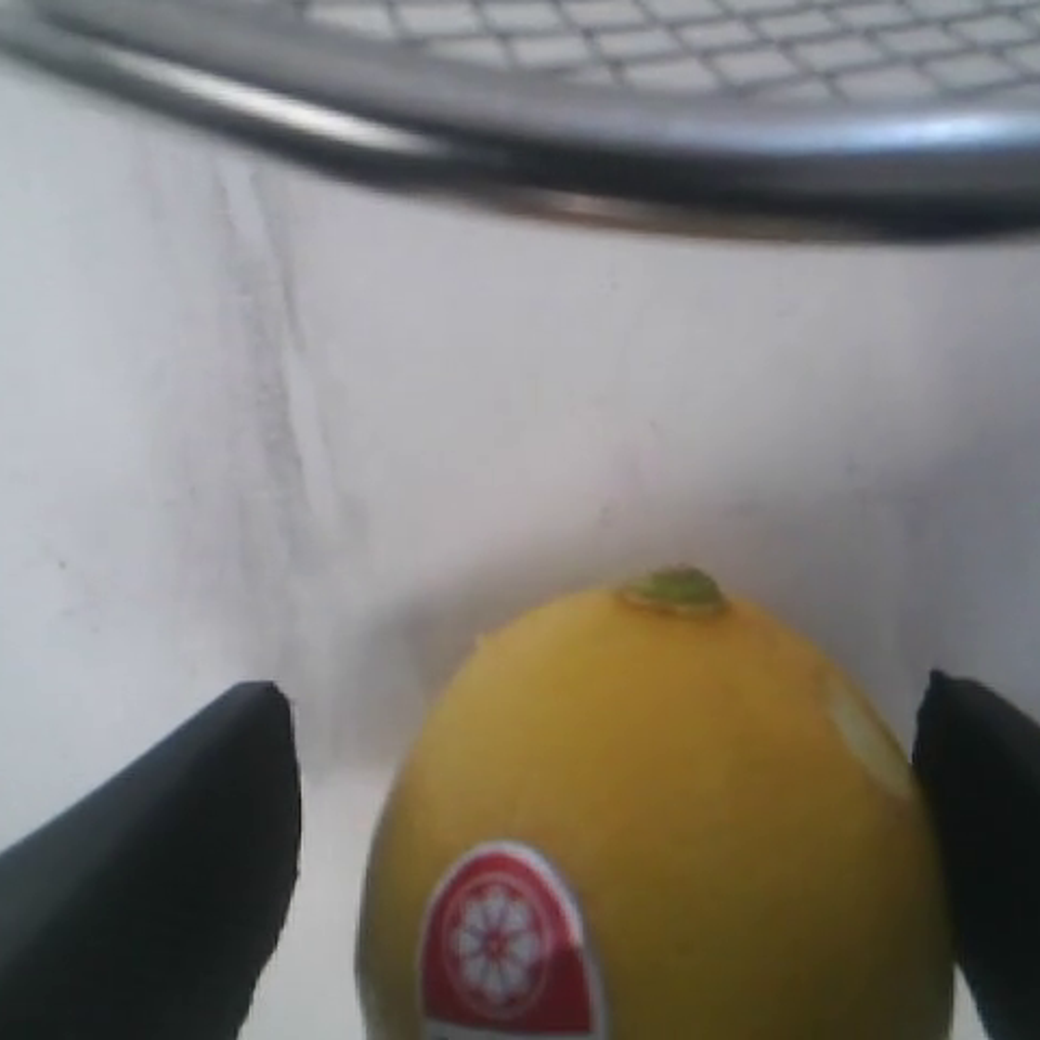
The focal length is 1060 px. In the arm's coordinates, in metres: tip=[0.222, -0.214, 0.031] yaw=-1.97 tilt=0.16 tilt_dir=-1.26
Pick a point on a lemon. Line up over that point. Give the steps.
Lemon: at (655, 822)
Going straight down, the gripper lands at: (607, 756)
Error right in the picture ≈ -0.002 m
Error up in the picture ≈ 0.014 m (measured in the arm's xy plane; from this camera angle, the point appears below the landing spot)
Picture right, in the arm's axes = (cos(yaw), sin(yaw)) = (cos(-1.97), sin(-1.97)) = (-0.389, -0.921)
Picture up, in the arm's axes = (-sin(yaw), cos(yaw)) = (0.921, -0.389)
Move = error right × picture right + error up × picture up = -0.002 × (-0.389, -0.921) + 0.014 × (0.921, -0.389) = (0.014, -0.004) m
Goal = tip + move = (0.222, -0.214) + (0.014, -0.004) = (0.236, -0.218) m
Length of the move = √(0.014² + (-0.004)²) = 0.015 m
Lined up before the move (within 0.02 m)? 0.015 < 0.02, so yes
